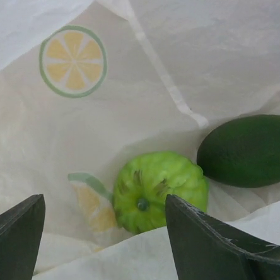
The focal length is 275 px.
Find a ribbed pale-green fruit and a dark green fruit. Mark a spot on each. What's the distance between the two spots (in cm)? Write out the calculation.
Ribbed pale-green fruit: pixel (160, 189), depth ≈ 21.0 cm
Dark green fruit: pixel (264, 150), depth ≈ 20.7 cm
Gap across the image ≈ 8.5 cm
Depth gap = 21.0 - 20.7 = 0.3 cm
Distance = √(gap across the image² + depth gap²) = √(8.5² + 0.3²) = 8.5 cm
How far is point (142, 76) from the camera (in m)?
0.282
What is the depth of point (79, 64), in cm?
29.8
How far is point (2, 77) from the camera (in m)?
0.313
